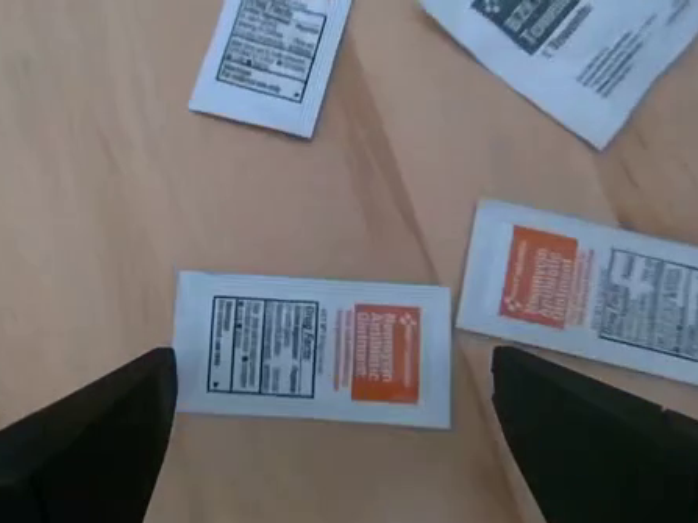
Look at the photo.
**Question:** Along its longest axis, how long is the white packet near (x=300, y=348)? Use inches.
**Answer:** approx. 2.5 inches

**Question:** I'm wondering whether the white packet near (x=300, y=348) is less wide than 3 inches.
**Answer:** yes

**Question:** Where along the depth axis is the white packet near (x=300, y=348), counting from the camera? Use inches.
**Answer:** approx. 4.5 inches

